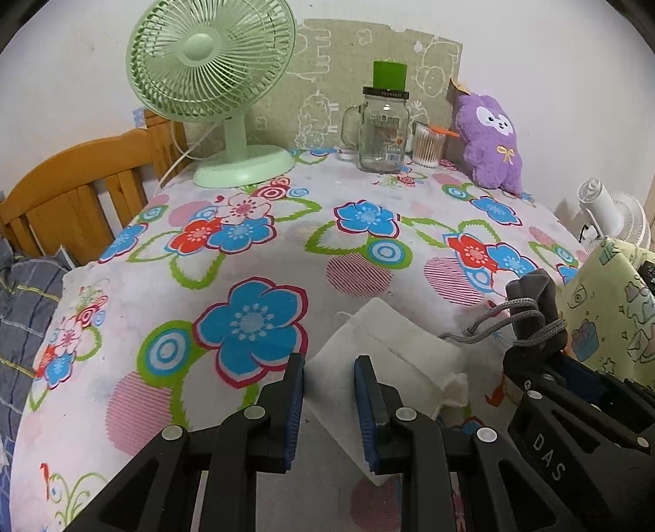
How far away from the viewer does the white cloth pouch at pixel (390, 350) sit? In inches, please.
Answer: The camera is 5.1 in from the white cloth pouch at pixel (390, 350).
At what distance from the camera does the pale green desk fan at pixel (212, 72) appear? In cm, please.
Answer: Close to 23.3 cm.
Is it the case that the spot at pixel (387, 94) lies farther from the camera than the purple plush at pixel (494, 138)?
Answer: No.
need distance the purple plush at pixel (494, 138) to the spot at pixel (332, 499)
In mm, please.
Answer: Around 547 mm.
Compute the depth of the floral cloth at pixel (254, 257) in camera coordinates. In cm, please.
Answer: It's 24.1 cm away.
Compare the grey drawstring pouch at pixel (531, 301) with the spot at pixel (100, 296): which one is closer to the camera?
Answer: Closer: the grey drawstring pouch at pixel (531, 301)
